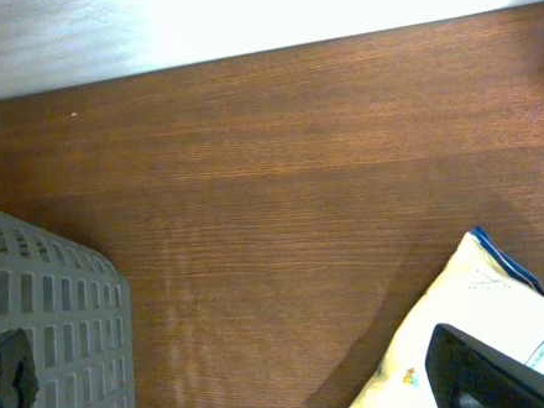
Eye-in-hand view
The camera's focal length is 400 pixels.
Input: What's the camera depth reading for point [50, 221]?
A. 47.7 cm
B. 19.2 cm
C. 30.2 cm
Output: A.
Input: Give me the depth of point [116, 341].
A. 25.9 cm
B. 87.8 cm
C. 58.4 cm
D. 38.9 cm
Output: D.
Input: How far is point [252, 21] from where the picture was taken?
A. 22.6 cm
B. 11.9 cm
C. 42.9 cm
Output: C.
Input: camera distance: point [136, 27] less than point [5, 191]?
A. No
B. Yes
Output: B.
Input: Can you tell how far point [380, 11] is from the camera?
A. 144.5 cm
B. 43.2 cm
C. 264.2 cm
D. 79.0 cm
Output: B.
